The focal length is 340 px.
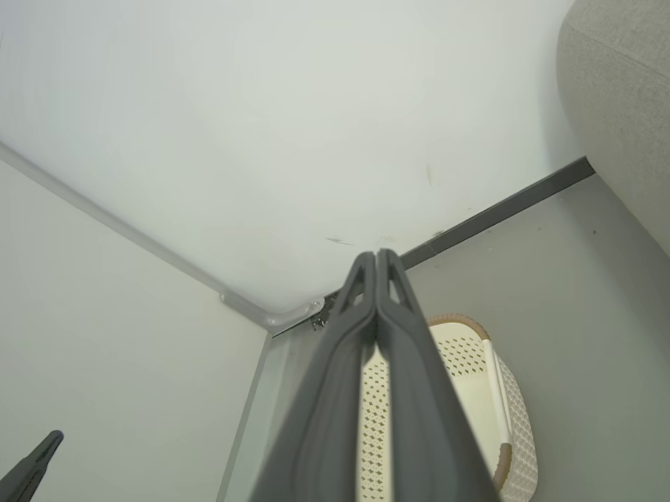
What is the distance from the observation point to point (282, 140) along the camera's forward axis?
606 mm

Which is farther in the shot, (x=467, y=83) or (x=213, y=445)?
(x=213, y=445)

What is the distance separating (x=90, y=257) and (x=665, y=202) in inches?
34.85

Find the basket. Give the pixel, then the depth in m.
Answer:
(470, 390), 0.510 m

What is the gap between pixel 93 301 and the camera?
680 mm

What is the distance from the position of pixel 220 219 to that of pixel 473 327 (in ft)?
1.861

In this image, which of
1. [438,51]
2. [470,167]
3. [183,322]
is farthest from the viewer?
[183,322]

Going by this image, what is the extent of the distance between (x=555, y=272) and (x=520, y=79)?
30.3 cm

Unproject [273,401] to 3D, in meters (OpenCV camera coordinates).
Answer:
(-0.149, 0.367, 0.853)

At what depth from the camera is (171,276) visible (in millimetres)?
813

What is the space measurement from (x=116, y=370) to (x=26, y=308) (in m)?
0.181

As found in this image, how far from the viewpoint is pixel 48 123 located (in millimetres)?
631

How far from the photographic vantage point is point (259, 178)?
66.8 centimetres

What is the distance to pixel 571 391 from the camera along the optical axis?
1.394ft

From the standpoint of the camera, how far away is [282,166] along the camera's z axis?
64.3 cm

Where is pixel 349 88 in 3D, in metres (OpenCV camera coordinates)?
(0.022, -0.249, 0.527)

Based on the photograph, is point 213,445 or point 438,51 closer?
point 438,51

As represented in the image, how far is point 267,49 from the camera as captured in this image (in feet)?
1.651
